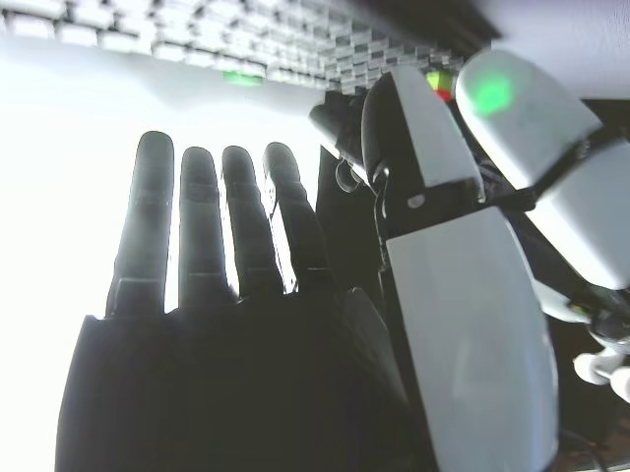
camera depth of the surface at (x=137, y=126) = 318 mm
